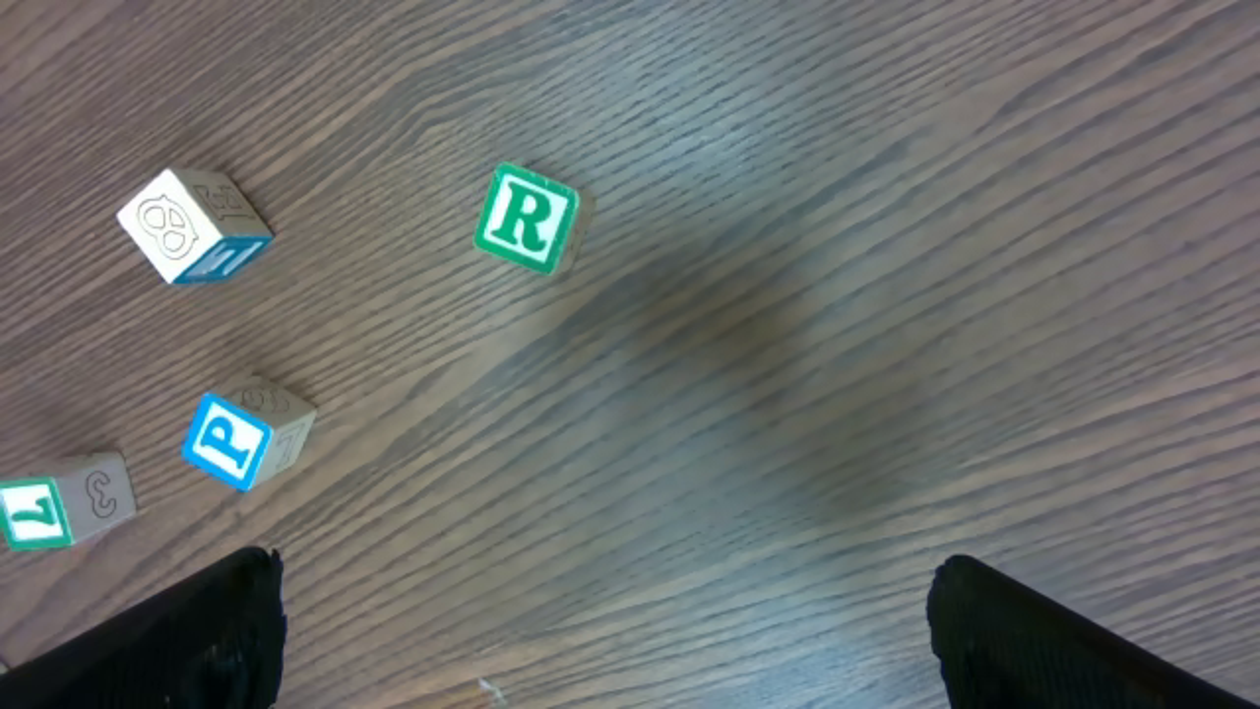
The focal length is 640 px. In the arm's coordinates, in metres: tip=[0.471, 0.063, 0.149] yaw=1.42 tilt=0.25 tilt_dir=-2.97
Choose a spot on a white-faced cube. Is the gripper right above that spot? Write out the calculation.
White-faced cube: pixel (189, 219)
Going straight down, the gripper lands at: (659, 368)
Gap right in the picture ≈ -0.163 m
Gap up in the picture ≈ 0.055 m
Picture right, in the arm's axes = (cos(yaw), sin(yaw)) = (cos(1.42), sin(1.42)) = (0.150, 0.989)
Picture up, in the arm's axes = (-sin(yaw), cos(yaw)) = (-0.989, 0.150)
Move = gap right × picture right + gap up × picture up = -0.163 × (0.150, 0.989) + 0.055 × (-0.989, 0.150) = (-0.079, -0.153) m
Goal = tip + move = (0.471, 0.063) + (-0.079, -0.153) = (0.392, -0.090) m
Distance to move = √((-0.079)² + (-0.153)²) = 0.172 m
Lined up (within 0.02 m)? 0.172 ≥ 0.02, so no
